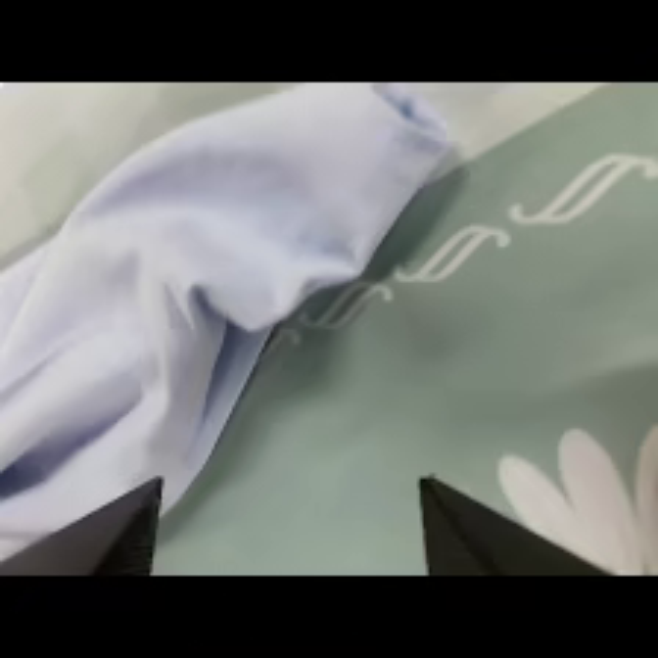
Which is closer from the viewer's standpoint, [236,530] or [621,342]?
[621,342]

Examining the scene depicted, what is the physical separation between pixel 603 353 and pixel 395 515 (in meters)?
0.086

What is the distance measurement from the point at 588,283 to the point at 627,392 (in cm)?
2.9

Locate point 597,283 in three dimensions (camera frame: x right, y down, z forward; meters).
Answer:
(0.079, -0.021, 0.170)

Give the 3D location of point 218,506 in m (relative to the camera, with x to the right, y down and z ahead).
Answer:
(-0.027, 0.058, 0.275)

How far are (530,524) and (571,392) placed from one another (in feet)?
0.131

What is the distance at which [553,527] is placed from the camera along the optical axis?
0.606 feet

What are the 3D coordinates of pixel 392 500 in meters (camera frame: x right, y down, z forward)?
(0.035, 0.045, 0.223)

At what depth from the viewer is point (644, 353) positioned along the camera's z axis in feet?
0.535

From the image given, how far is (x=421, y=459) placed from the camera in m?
0.216

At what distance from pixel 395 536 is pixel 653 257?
0.378 feet

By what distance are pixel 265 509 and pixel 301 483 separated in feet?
0.072

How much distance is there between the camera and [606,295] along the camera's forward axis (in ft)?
0.557

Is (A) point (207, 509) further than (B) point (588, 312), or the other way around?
(A) point (207, 509)

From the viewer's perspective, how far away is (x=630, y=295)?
16.6cm

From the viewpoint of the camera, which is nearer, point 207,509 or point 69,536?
point 69,536

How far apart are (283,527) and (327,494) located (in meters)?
0.027

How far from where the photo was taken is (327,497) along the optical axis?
0.242 m

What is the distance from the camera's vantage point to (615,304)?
169 millimetres

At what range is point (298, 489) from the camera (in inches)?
9.82

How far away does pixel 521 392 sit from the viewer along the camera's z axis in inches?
7.42
